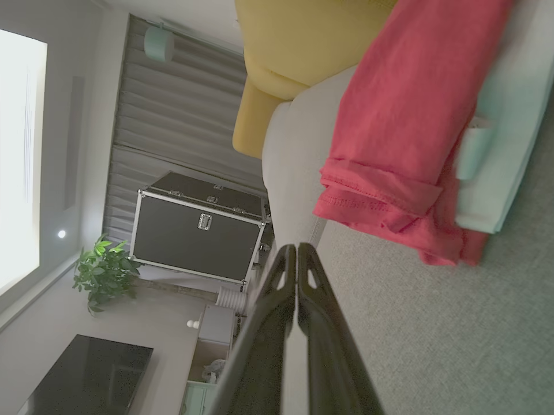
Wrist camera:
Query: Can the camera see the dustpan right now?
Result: no
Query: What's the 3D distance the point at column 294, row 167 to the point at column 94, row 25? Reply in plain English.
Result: I get 11.2 feet.
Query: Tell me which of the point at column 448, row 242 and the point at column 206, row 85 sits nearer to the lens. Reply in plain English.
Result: The nearer one is the point at column 448, row 242.
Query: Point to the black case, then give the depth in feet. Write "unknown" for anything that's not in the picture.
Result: column 195, row 227, 8.9 feet
